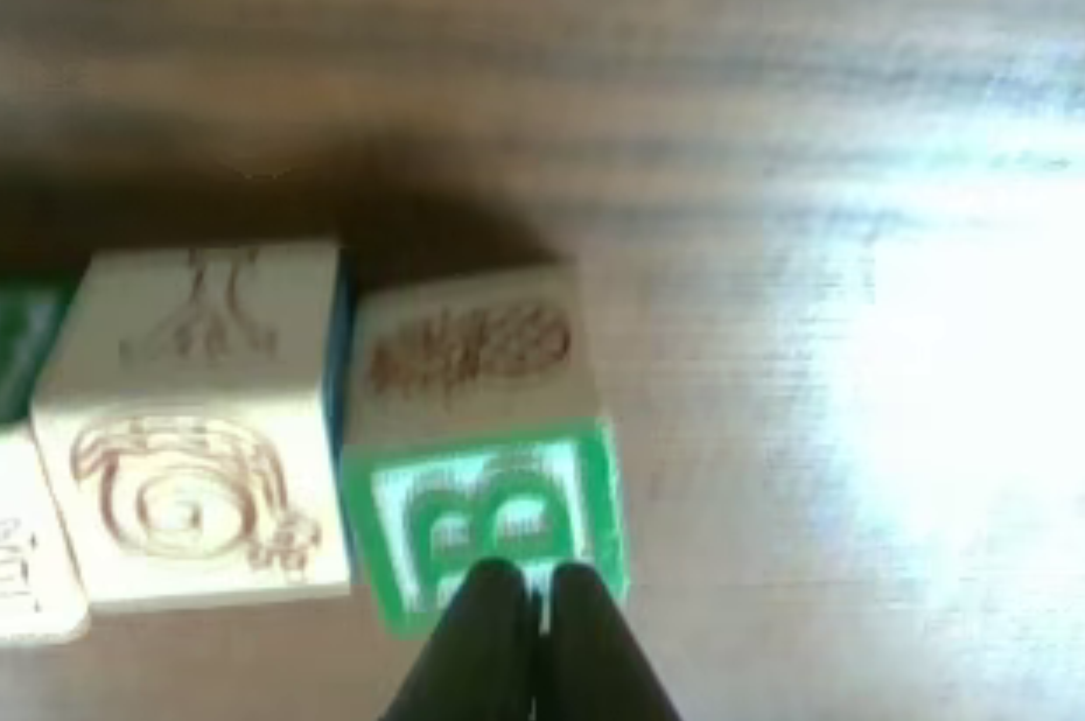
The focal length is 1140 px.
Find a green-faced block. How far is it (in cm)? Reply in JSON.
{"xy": [512, 498], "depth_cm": 12.7}
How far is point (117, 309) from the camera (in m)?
0.137
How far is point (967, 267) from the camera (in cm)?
15.5
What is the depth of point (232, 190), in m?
0.144
